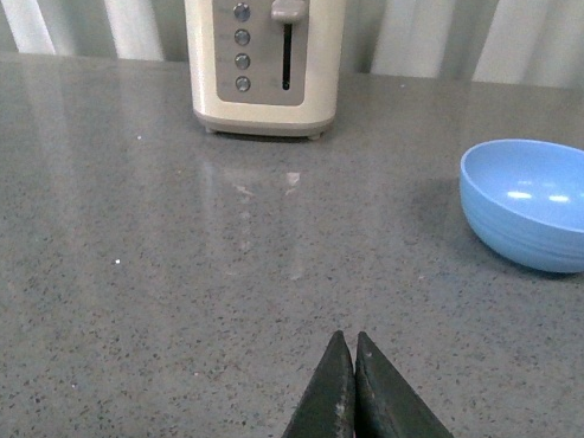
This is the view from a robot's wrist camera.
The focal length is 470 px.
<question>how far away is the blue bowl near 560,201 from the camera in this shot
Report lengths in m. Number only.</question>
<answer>0.376</answer>
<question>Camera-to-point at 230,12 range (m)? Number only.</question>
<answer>0.423</answer>
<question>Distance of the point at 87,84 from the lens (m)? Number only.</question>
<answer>0.655</answer>
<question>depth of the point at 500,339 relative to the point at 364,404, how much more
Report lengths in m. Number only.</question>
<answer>0.194</answer>
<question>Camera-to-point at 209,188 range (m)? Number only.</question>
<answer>0.418</answer>
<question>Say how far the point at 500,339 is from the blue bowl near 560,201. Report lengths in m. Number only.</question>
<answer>0.162</answer>
